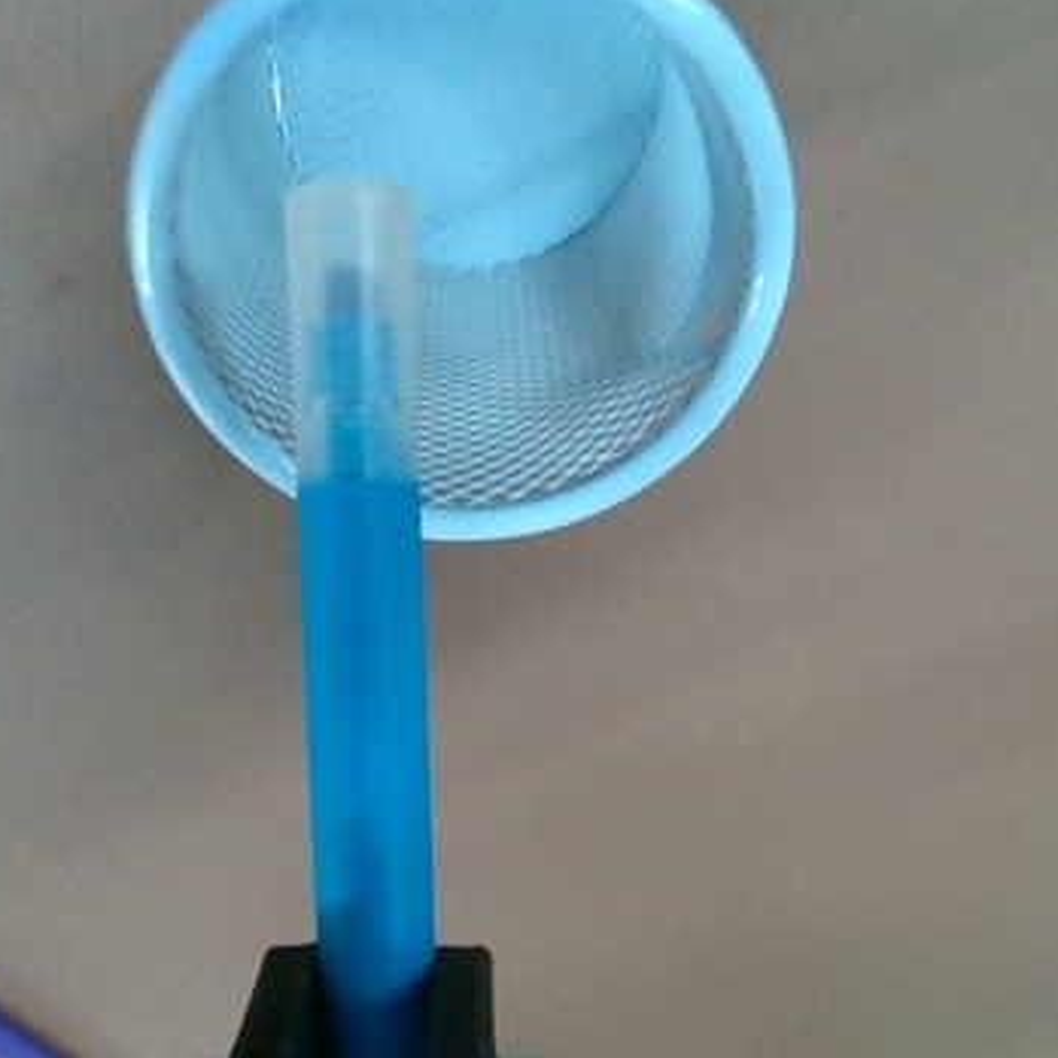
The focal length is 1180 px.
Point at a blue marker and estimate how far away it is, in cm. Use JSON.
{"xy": [348, 232], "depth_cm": 13.7}
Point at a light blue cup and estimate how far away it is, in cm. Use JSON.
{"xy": [469, 41], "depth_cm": 22.9}
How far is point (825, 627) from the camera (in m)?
0.321
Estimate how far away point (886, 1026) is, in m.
0.437
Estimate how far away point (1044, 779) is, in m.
0.354
